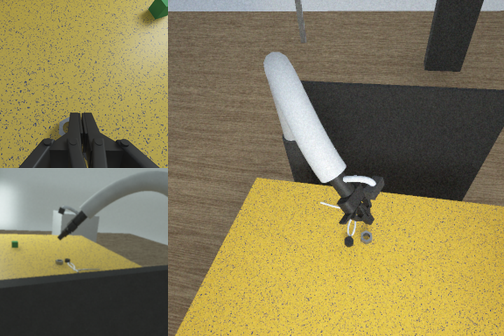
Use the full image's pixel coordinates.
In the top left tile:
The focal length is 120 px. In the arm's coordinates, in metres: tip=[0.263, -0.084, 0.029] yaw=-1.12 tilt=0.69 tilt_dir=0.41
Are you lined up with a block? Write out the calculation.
Block: pixel (162, 8)
Going straight down, the gripper lands at: (73, 121)
Gap right in the picture ≈ 0.193 m
Gap up in the picture ≈ 0.234 m
Picture right, in the arm's axes = (cos(yaw), sin(yaw)) = (cos(-1.12), sin(-1.12)) = (0.436, -0.900)
Picture up, in the arm's axes = (-sin(yaw), cos(yaw)) = (0.900, 0.436)
Move = gap right · picture right + gap up · picture up = 0.193 · (0.436, -0.900) + 0.234 · (0.900, 0.436) = (0.295, -0.072) m
Goal = tip + move = (0.263, -0.084) + (0.295, -0.072) = (0.558, -0.156) m
Distance to move = √(0.295² + (-0.072)²) = 0.304 m
Lined up (within 0.02 m)? 0.304 ≥ 0.02, so no
